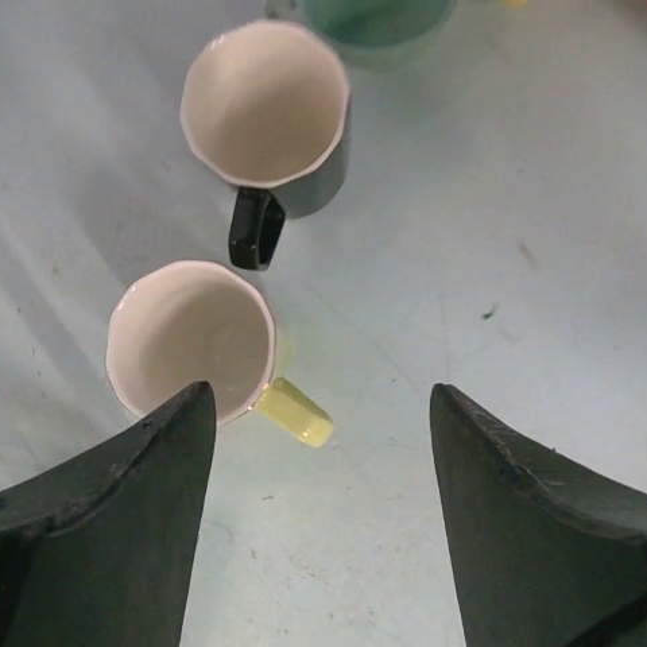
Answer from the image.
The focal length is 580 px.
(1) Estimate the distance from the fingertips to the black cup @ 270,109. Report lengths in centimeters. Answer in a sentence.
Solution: The gap between the jaw tips and the black cup @ 270,109 is about 19.5 cm.
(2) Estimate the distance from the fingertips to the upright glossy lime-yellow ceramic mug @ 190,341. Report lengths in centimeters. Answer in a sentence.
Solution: The gap between the jaw tips and the upright glossy lime-yellow ceramic mug @ 190,341 is about 16.7 cm.
